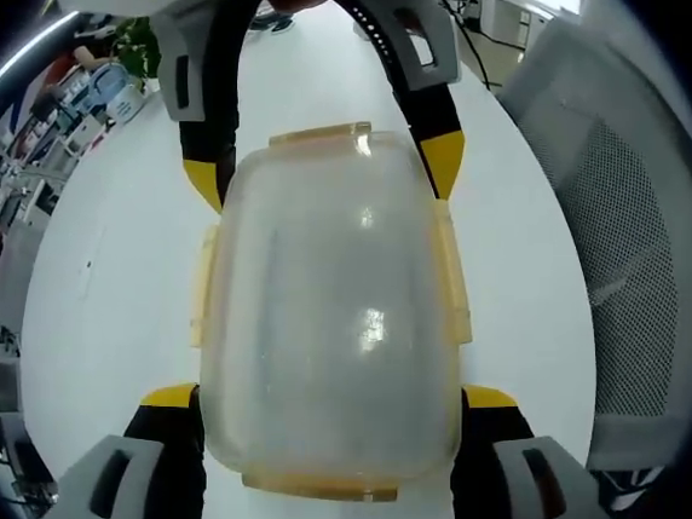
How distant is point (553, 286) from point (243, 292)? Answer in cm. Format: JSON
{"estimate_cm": 21.3}
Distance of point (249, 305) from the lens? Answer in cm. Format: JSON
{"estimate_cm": 10.6}
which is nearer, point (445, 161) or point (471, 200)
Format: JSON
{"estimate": "point (445, 161)"}
